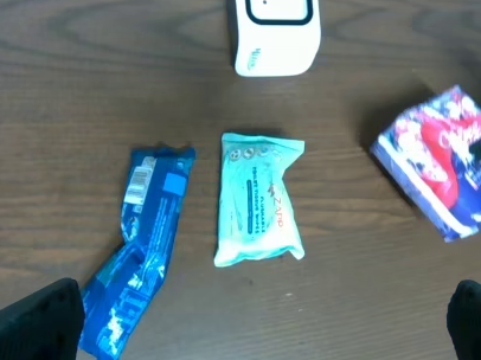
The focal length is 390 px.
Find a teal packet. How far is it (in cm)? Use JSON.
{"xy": [258, 235], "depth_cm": 34.2}
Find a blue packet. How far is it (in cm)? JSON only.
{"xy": [124, 284], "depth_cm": 30.8}
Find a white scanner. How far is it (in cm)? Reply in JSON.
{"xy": [275, 21], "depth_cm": 38.5}
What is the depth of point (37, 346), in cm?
7.8
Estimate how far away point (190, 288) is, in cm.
34.9
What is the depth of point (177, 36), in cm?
43.0
